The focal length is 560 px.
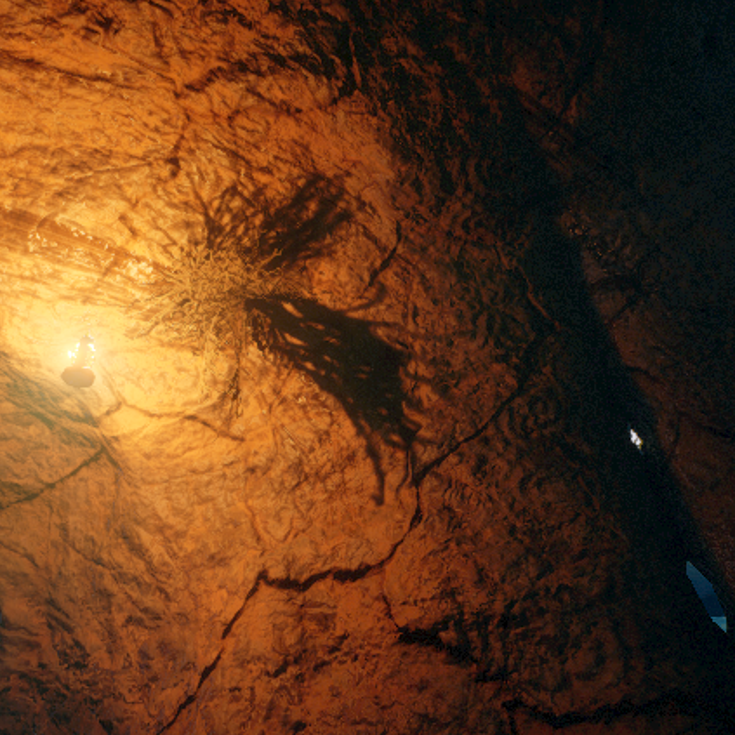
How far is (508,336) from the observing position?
468cm

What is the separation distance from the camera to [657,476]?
4292mm

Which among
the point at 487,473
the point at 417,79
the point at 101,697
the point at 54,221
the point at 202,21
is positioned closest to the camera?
the point at 202,21

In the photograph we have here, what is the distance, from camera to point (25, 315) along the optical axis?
4862 mm

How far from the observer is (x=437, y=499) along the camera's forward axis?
4297mm

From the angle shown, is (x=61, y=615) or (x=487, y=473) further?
(x=61, y=615)

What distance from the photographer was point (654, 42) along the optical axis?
365cm

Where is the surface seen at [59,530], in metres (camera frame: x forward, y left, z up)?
(5.90, 3.39, -1.81)

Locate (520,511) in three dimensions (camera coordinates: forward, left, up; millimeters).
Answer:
(4008, -1098, -1053)

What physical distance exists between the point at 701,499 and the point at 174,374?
464 cm

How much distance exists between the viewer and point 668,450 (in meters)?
4.18

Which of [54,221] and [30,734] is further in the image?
[30,734]

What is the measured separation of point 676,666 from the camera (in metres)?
3.07

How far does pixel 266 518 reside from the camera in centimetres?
512

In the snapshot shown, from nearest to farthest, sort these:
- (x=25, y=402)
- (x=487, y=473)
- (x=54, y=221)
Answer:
(x=487, y=473)
(x=54, y=221)
(x=25, y=402)

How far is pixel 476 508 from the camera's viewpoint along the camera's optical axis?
4.14 m

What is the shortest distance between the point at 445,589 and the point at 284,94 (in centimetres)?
354

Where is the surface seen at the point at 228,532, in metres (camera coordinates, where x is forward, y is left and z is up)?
(5.16, 1.33, -1.58)

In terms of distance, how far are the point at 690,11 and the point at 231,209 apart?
347 cm

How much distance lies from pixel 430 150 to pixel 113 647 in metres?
5.36

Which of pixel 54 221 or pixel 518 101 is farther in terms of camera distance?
pixel 54 221

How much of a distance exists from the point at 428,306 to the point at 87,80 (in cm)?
298

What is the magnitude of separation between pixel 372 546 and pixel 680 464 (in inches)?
93.1
